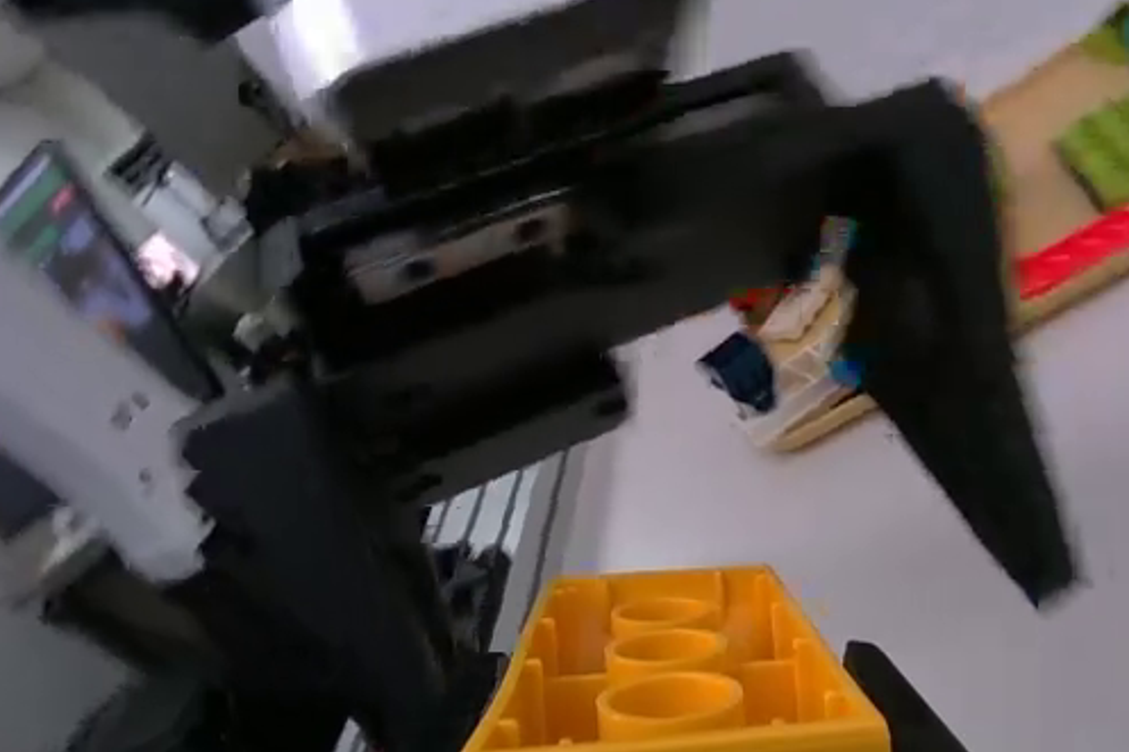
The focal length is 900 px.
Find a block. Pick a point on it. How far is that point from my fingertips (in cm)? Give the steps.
Where the fingertips would meet: pixel (684, 698), depth ≈ 9.5 cm
Block: pixel (671, 728), depth ≈ 7.2 cm
Forward = object depth − fingertip depth = 7.2 − 9.5 = -2.3 cm
Right of the fingertips ≈ -0.1 cm
Down from the fingertips ≈ -0.6 cm
Distance = √(forward² + right² + down²) = √((-2.3)² + (-0.1)² + (-0.6)²) = 2.4 cm
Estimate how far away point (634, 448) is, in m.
0.646
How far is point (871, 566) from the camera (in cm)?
41.6
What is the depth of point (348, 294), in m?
0.152
